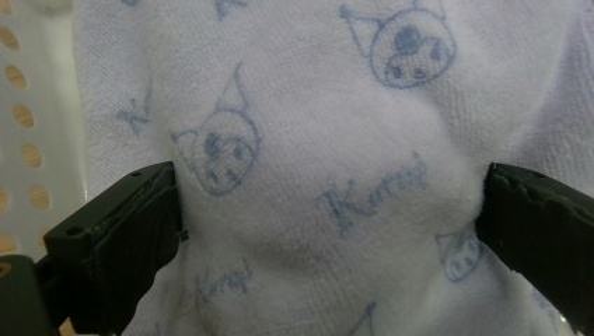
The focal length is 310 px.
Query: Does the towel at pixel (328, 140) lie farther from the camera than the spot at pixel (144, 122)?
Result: No
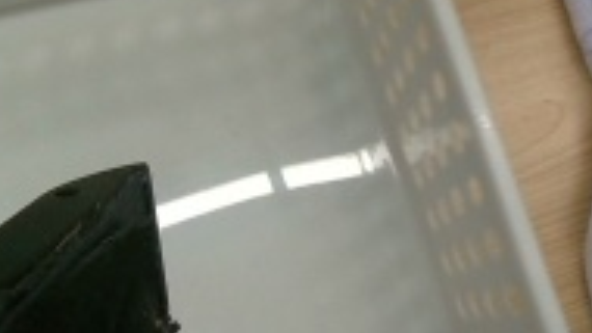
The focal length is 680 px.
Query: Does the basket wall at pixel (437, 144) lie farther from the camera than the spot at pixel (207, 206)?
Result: No
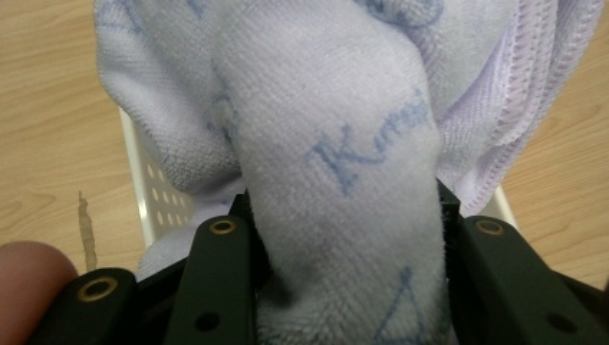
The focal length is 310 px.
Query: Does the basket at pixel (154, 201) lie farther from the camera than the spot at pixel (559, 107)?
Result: No
